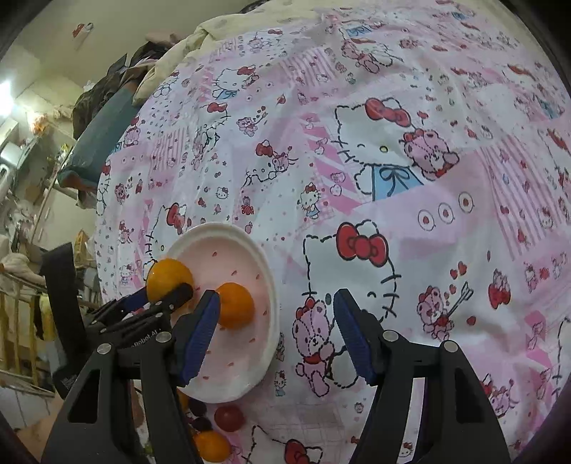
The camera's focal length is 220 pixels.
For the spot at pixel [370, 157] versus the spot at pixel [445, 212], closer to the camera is the spot at pixel [445, 212].
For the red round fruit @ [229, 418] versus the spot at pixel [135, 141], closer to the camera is the red round fruit @ [229, 418].
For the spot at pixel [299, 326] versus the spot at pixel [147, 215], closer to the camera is the spot at pixel [299, 326].
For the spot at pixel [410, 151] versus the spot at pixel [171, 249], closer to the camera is the spot at pixel [410, 151].
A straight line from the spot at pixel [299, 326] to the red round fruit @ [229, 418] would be 12.2 cm long.
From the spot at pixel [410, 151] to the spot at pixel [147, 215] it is 40.5 cm.
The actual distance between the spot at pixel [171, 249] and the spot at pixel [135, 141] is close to 32.6 cm.
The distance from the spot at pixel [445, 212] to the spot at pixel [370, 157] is 9.0 cm.
